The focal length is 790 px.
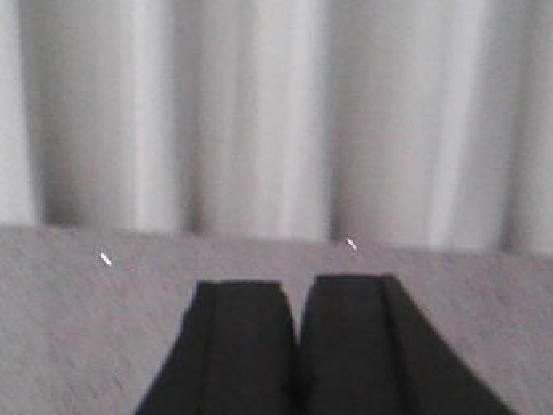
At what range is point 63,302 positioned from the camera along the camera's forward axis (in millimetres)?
624

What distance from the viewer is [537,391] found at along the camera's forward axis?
55.6cm

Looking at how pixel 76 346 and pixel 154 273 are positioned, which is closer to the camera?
pixel 76 346

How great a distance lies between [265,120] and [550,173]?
263 mm

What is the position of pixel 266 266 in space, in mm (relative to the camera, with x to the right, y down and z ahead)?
(-8, 50, 687)

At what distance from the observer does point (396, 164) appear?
71.9cm

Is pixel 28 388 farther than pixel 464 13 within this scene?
No

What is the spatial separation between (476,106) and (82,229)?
1.208 ft

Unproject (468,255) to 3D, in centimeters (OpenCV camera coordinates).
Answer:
(17.3, 4.3, 71.9)

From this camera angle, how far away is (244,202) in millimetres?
742

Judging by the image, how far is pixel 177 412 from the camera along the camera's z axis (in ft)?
0.267

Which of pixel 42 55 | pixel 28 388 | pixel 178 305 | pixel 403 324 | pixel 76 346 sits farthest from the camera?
pixel 42 55

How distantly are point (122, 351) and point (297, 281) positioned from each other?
0.535 ft

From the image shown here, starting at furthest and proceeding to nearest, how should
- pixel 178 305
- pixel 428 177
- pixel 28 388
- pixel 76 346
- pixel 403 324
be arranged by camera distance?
pixel 428 177, pixel 178 305, pixel 76 346, pixel 28 388, pixel 403 324

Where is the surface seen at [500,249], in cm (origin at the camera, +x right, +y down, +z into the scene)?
(20.8, 3.8, 74.1)

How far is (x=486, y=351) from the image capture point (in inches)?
23.38

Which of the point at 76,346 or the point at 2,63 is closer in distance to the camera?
the point at 76,346

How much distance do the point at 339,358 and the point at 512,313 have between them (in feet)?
1.905

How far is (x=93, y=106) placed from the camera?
71.0 cm

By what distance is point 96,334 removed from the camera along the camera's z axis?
1.933ft

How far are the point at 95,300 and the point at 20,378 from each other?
98mm

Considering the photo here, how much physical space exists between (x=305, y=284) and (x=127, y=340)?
0.157 metres

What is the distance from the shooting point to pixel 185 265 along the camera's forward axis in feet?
2.230
